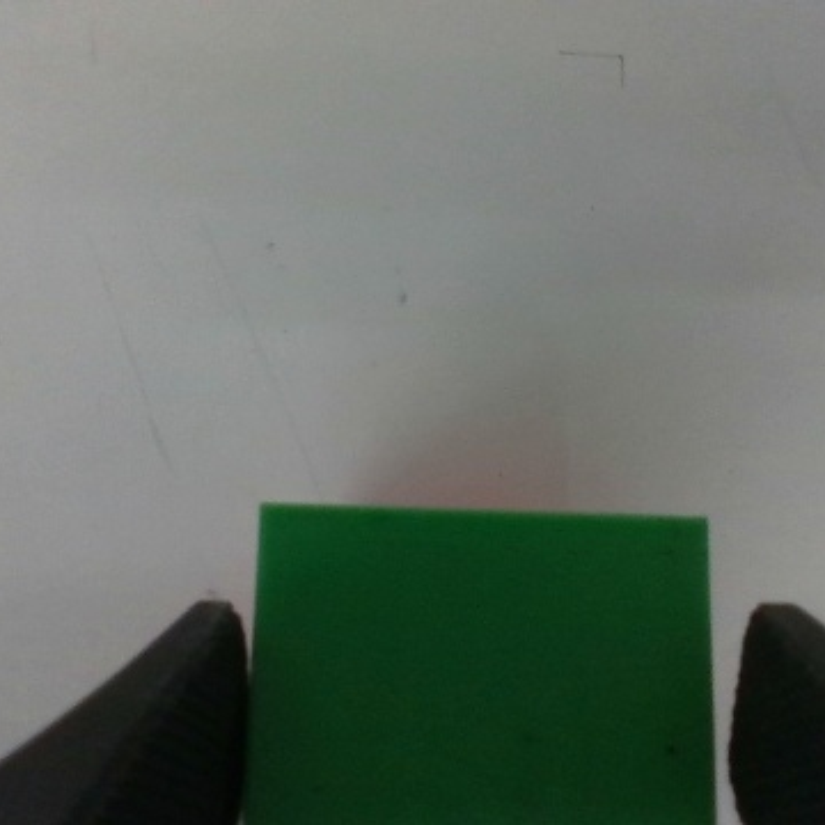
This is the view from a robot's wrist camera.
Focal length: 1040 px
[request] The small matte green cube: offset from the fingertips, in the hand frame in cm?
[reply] left by 0.1 cm; up by 0.8 cm; back by 0.3 cm
